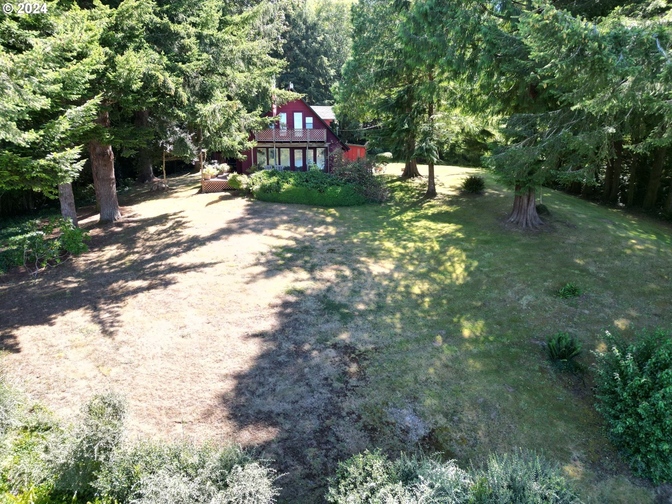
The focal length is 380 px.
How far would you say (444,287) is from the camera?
12414 mm

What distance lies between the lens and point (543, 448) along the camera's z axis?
6691 mm

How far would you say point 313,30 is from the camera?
1913 inches

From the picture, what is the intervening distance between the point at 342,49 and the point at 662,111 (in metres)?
53.2

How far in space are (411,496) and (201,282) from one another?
31.2 ft

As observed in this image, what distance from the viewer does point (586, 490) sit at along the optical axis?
19.6 ft

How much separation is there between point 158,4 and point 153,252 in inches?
470

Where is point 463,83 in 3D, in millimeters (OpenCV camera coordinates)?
(5409, -7160, 16141)

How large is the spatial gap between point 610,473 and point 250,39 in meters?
28.0

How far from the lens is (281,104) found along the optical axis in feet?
75.3

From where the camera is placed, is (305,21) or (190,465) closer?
(190,465)

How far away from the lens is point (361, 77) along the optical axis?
22.5m

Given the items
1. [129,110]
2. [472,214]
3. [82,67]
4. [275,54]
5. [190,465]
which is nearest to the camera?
[190,465]

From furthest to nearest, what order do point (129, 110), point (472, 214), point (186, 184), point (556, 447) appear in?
1. point (186, 184)
2. point (472, 214)
3. point (129, 110)
4. point (556, 447)

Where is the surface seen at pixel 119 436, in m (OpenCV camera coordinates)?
(-3.30, 2.82, 5.81)

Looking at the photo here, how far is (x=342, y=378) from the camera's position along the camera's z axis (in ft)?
27.0

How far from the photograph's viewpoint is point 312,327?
33.0ft

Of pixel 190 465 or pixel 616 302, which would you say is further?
pixel 616 302

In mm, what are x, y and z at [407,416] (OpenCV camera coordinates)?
(1373, 3160, 7305)

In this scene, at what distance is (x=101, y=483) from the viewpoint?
5250 mm

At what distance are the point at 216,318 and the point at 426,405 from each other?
5930 mm

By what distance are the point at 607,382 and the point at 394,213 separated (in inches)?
568

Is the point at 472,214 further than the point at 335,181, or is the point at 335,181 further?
the point at 335,181
